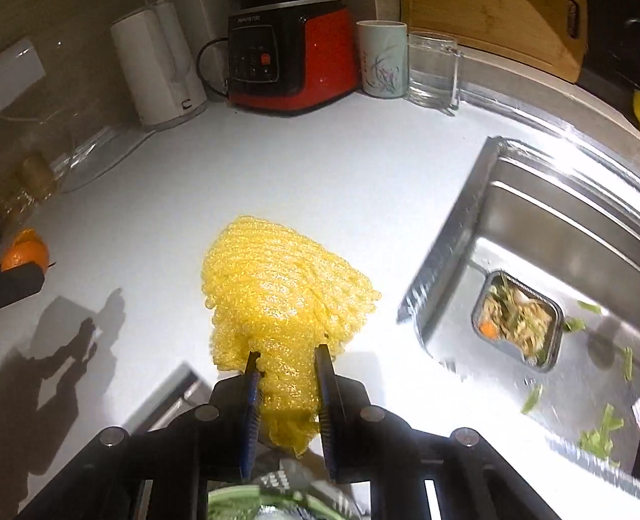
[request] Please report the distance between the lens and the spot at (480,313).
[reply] about 44.2cm
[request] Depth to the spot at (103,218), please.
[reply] about 34.7cm
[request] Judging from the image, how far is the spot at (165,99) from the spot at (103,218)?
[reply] about 27.6cm
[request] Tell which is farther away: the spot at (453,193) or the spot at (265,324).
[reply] the spot at (453,193)
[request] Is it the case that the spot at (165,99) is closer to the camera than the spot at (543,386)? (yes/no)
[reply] no
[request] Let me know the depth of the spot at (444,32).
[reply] about 48.7cm
